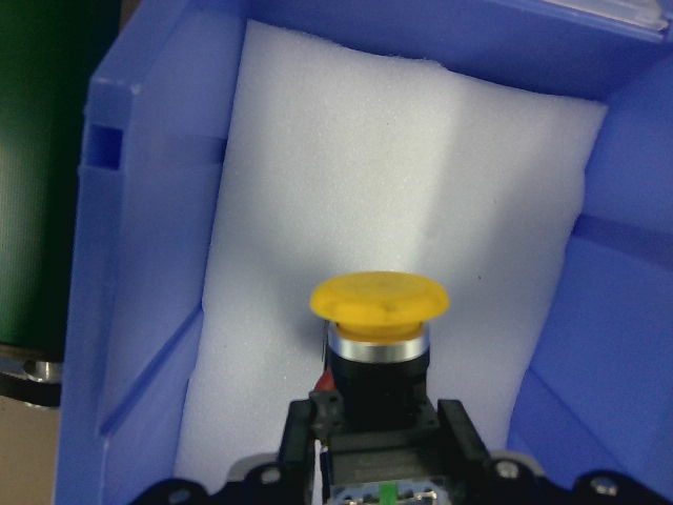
How far is it from the fingertips to the yellow-capped button at (382, 307) (cm)? Approximately 4.1cm.
